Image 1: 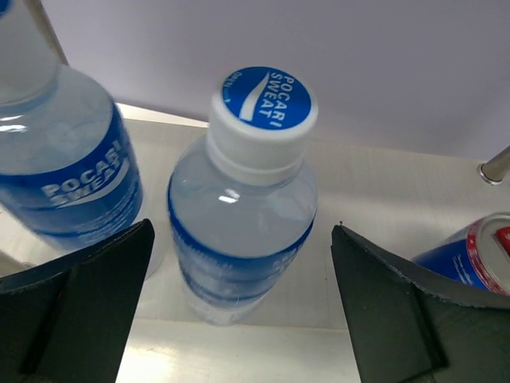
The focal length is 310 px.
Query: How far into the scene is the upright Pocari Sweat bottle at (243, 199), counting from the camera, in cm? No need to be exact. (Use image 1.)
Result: From the lens, the upright Pocari Sweat bottle at (243, 199) is about 11 centimetres away.
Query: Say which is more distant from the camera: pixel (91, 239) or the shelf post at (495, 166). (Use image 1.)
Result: Ranking pixel (91, 239) and the shelf post at (495, 166) by depth, the farther comes out as the shelf post at (495, 166).
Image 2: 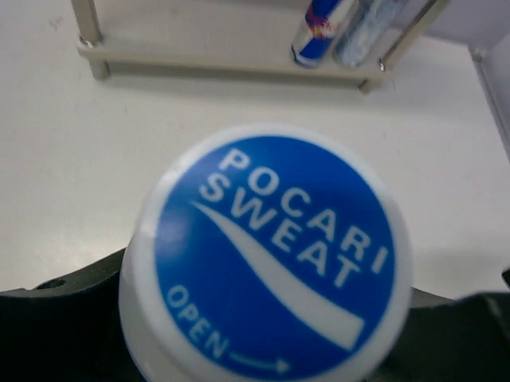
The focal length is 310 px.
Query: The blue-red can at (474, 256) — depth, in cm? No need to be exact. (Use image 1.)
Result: The blue-red can at (474, 256) sits 16 centimetres from the camera.
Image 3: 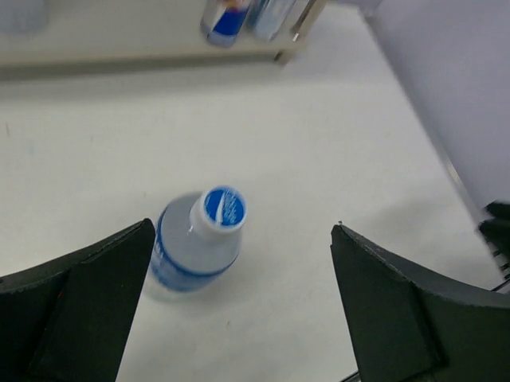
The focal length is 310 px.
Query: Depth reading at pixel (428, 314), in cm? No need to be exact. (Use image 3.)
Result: The distance between the lens and pixel (428, 314) is 7 centimetres.
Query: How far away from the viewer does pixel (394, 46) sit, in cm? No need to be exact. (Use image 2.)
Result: Pixel (394, 46) lies at roughly 51 centimetres from the camera.
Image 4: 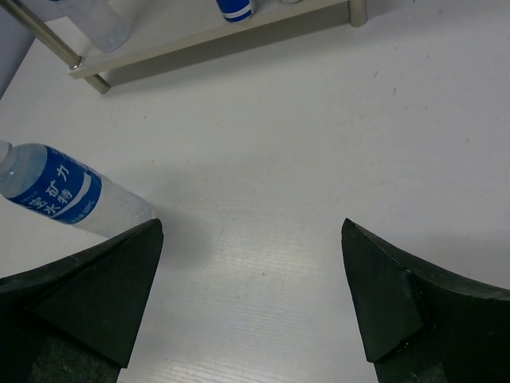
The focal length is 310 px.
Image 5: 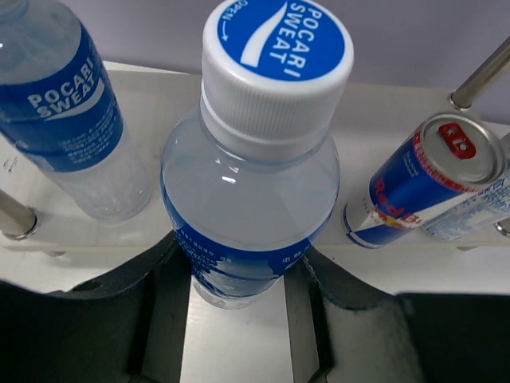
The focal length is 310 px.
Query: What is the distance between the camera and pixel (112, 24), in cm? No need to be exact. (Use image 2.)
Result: The camera sees pixel (112, 24) at a depth of 43 centimetres.
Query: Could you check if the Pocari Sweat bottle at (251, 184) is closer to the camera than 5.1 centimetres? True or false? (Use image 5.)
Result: False
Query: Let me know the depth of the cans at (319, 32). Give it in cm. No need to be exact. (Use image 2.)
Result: The depth of the cans at (319, 32) is 42 centimetres.
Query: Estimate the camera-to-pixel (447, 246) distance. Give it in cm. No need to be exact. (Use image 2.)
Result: Relative to the camera, pixel (447, 246) sits at a depth of 51 centimetres.
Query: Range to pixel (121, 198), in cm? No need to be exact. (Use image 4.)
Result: The distance between the lens and pixel (121, 198) is 37 centimetres.
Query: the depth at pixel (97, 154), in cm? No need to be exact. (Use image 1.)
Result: The range from the camera to pixel (97, 154) is 12 centimetres.
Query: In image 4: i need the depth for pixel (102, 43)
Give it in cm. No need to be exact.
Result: Seen from the camera, pixel (102, 43) lies at a depth of 50 centimetres.
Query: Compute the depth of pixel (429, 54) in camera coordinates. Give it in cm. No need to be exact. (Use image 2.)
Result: The z-distance from the camera to pixel (429, 54) is 69 centimetres.
